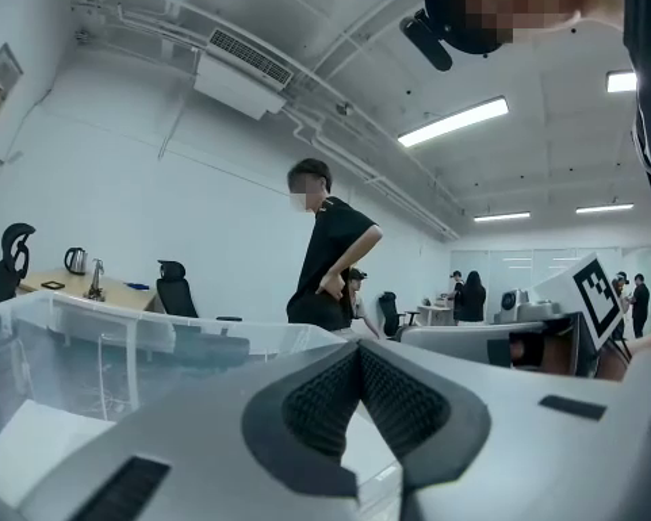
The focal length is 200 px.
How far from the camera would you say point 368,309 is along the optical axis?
3506mm

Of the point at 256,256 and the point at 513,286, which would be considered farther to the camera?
the point at 513,286

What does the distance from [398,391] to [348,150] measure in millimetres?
2856

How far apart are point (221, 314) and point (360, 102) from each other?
10.883 ft

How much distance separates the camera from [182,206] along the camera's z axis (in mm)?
1942

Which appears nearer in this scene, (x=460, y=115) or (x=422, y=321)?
(x=460, y=115)

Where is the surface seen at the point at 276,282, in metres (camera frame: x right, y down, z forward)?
(-0.622, 0.279, 2.625)

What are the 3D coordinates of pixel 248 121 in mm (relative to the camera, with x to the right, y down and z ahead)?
(-1036, -1726, 2219)

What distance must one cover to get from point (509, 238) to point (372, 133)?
431.0 centimetres

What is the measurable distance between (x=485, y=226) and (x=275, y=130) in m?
5.424

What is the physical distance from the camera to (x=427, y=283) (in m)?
4.641

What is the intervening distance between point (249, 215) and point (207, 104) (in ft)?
4.782

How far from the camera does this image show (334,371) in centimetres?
8.7

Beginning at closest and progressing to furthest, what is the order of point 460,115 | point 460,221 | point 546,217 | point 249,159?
1. point 460,115
2. point 249,159
3. point 546,217
4. point 460,221

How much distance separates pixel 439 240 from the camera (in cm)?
498.3

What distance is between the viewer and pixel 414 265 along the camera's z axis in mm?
4312

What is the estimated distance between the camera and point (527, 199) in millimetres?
3390

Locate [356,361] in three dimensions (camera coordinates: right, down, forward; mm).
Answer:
(15, 53, 101)

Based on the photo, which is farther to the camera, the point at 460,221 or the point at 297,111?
the point at 460,221

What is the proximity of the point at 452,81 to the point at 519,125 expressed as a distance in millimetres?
1372

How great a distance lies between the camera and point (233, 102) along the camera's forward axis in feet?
6.132

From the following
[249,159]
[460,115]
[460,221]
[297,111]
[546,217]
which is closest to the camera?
[460,115]

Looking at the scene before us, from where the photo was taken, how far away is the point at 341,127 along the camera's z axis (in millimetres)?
2567
